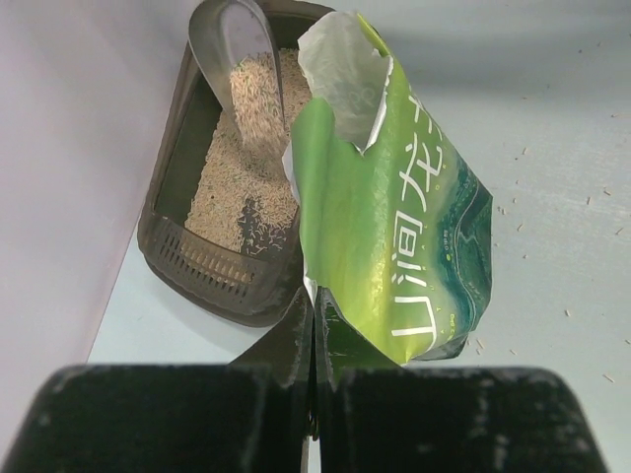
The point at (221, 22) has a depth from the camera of 35 centimeters.
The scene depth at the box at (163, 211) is 50 centimeters.
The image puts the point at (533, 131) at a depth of 38 centimeters.
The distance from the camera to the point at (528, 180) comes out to 37 centimeters.
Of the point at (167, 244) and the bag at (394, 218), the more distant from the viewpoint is the point at (167, 244).
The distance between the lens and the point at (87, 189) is 55 centimeters.
